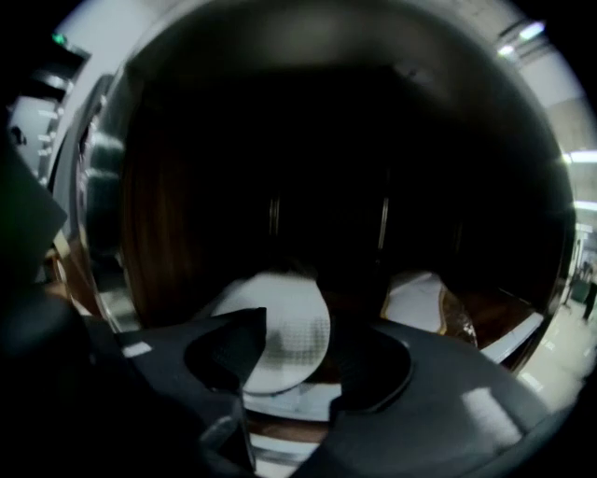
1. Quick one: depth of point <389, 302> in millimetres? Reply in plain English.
I'd estimate 176 millimeters.
